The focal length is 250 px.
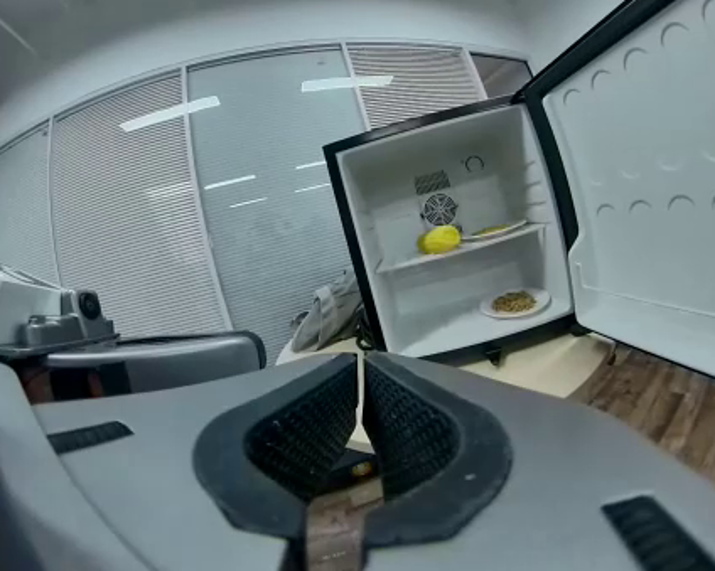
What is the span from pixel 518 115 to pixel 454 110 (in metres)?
0.129

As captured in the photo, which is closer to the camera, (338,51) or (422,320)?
(422,320)

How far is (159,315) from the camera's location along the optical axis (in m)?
1.305

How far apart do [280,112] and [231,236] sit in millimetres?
817

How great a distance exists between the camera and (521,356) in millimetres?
428

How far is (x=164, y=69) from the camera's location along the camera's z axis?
1.052 metres

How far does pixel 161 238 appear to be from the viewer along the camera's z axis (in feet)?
4.106

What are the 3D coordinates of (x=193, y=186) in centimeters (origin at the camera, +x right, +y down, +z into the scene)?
(-95.9, -53.9, 124.7)

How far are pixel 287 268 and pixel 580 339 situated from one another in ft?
4.342

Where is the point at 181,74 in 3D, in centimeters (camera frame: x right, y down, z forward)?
(-117.4, -130.3, 110.2)

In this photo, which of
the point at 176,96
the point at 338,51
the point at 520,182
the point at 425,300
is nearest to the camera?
the point at 520,182

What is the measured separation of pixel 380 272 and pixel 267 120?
4.494ft

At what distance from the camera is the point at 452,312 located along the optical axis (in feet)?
1.975

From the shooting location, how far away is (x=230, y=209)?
1.311m

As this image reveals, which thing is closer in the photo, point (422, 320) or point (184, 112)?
point (422, 320)

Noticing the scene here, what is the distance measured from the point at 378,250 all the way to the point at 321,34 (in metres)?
1.778

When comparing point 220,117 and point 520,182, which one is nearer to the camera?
point 520,182

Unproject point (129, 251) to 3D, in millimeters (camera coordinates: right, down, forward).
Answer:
(-1354, -140, 1216)

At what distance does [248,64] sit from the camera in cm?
119.0

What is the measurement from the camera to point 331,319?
76.4 centimetres

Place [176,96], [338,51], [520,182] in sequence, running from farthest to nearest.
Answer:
[338,51] → [176,96] → [520,182]

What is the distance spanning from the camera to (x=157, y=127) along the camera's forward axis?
114.0cm

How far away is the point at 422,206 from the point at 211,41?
1.895m
